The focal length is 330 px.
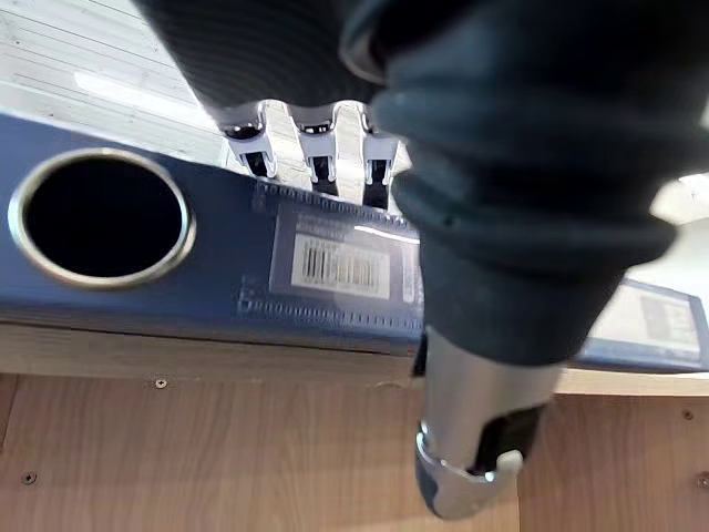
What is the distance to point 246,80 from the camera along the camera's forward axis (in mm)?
75

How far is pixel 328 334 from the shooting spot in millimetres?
92

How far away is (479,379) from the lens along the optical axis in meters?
0.067

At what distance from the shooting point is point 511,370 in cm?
6.3

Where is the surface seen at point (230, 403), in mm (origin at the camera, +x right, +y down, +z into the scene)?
(-138, 130, 347)

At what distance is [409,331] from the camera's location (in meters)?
0.100

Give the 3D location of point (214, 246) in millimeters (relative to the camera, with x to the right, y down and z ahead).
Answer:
(-37, -8, 83)

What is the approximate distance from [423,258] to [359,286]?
35 mm

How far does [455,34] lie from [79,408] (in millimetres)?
385

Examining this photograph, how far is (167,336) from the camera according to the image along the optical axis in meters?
0.086

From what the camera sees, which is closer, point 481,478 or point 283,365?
point 481,478

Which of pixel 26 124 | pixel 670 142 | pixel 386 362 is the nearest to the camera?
pixel 670 142

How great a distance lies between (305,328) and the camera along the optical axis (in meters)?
0.089

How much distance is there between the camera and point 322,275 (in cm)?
9.3

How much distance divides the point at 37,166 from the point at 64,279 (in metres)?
0.026

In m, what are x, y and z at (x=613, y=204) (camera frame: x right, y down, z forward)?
(0.037, -0.011, 0.050)

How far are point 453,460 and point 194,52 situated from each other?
0.341ft

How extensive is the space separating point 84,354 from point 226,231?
0.222 feet

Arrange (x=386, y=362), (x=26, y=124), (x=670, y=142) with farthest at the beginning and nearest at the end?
(x=386, y=362) > (x=26, y=124) > (x=670, y=142)

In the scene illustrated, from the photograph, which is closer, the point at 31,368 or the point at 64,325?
the point at 64,325

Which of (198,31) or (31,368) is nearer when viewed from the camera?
(198,31)

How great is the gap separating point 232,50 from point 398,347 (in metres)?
0.083

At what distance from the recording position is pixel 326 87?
0.242ft
